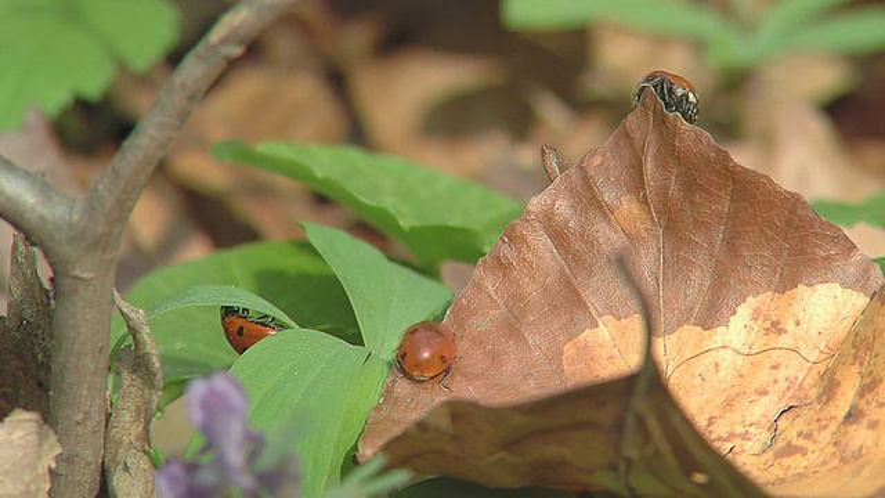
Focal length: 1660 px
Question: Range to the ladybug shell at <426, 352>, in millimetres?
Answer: Approximately 148 mm

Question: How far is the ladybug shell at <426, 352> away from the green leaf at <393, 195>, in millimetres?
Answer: Approximately 72 mm

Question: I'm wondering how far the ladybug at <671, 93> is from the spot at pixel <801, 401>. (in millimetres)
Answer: Approximately 40 mm

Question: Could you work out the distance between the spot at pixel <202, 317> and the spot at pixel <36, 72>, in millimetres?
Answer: Approximately 108 mm

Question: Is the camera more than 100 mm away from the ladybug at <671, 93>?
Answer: Yep

